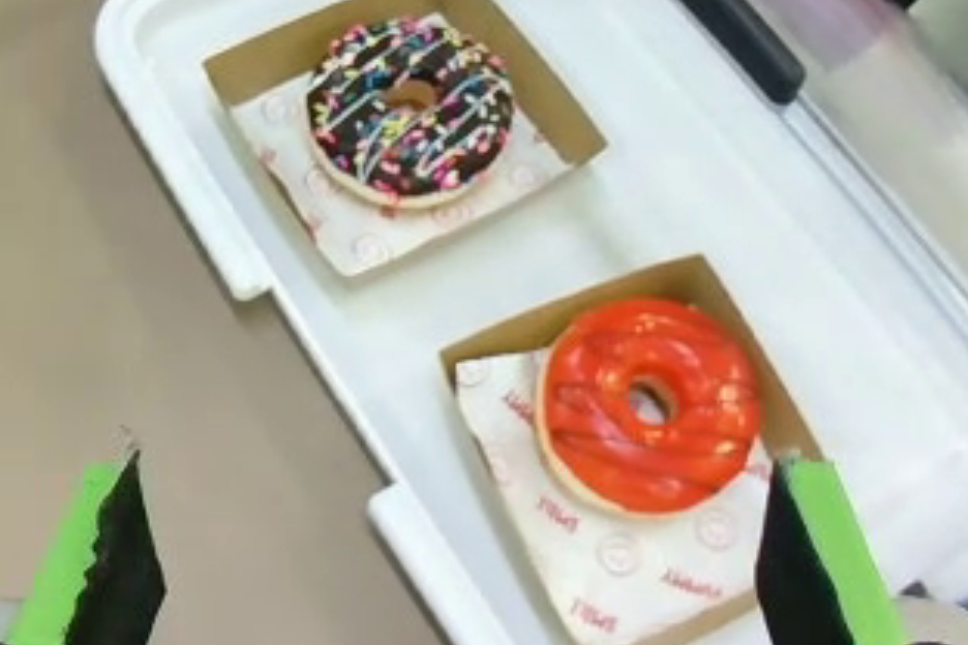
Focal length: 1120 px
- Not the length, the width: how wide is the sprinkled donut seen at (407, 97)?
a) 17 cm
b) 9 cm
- b) 9 cm
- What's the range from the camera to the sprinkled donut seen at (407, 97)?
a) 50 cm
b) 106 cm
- a) 50 cm
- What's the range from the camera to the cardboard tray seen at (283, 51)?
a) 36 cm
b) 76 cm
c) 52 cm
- c) 52 cm
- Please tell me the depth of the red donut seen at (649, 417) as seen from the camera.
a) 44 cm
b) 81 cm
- a) 44 cm
